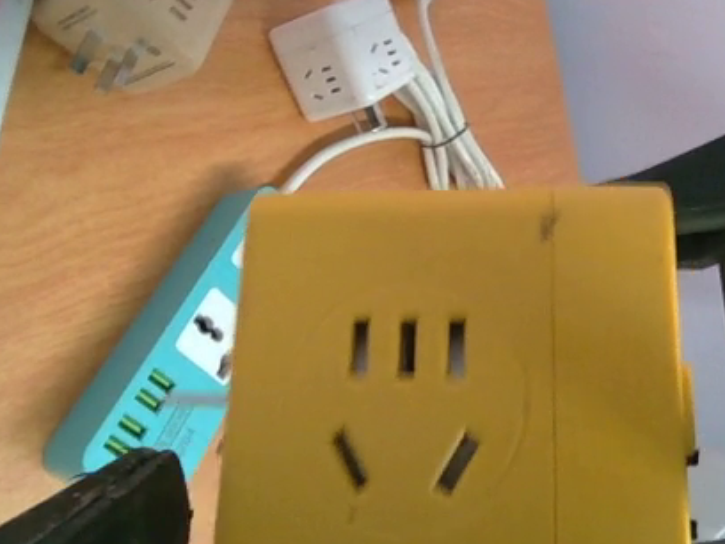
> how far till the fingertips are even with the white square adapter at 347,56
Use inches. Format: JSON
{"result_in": 12.3}
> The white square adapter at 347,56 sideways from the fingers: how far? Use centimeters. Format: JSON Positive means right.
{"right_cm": -6.6}
